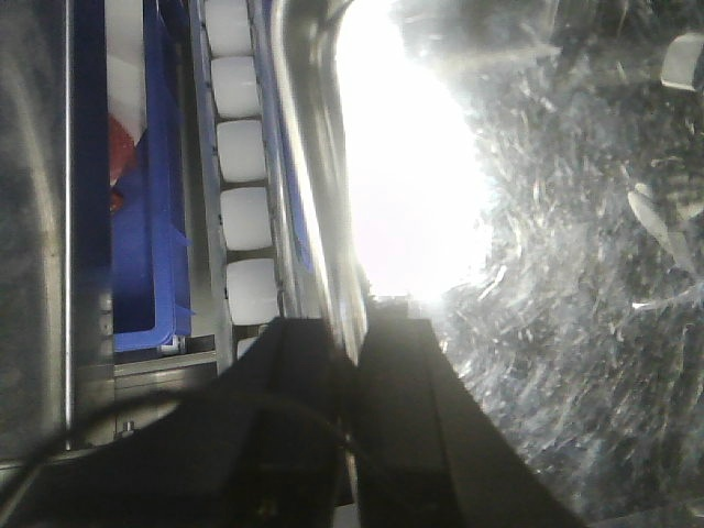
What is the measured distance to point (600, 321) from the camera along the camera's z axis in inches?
8.95

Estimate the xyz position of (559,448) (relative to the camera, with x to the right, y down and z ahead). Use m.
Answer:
(0.092, 0.087, 0.229)

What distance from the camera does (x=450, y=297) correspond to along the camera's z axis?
0.223 m

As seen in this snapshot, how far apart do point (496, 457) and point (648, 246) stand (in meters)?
0.190

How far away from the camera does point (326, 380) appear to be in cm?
9.7

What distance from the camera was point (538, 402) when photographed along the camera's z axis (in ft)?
0.745

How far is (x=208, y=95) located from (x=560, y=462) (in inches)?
9.26

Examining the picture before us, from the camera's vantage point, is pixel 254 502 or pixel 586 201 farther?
pixel 586 201

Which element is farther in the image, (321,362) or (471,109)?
(471,109)

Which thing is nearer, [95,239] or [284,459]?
[284,459]

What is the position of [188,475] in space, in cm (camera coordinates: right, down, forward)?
(-1.7, 2.7, 6.2)

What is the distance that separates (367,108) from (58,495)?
184 mm

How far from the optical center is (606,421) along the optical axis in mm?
229

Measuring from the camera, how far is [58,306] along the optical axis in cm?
22.1

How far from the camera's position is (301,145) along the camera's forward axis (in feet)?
0.685

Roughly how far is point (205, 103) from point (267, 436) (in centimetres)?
23.2

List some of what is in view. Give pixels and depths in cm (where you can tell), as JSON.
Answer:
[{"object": "silver tray", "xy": [550, 276], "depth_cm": 22.5}, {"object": "blue bin", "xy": [149, 220]}]

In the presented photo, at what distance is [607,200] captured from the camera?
0.226 meters
